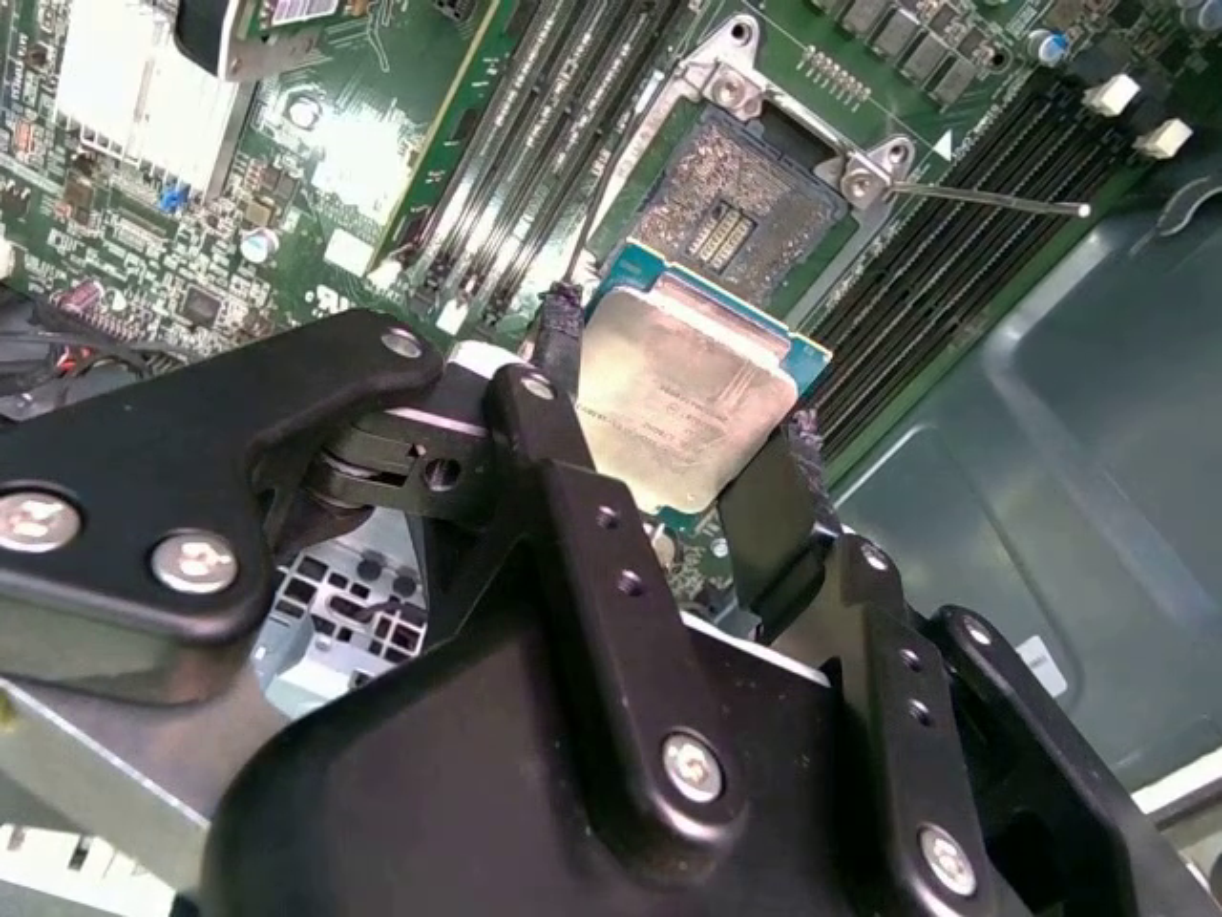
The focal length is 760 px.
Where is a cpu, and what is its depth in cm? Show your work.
Pixel: (697, 402)
Edges: (582, 338), (763, 446)
Size in the image = sqrt((763 - 582)**2 + (446 - 338)**2) = 211 px
Real size ~ 4.2 cm
Distance from the camera = focal length * real size / size in the image = 760 * 4.2 / 211 = 15.1 cm
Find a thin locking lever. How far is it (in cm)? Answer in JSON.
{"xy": [993, 197], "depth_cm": 20.4}
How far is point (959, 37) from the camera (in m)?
0.196
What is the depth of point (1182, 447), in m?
0.168
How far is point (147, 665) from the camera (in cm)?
5.7
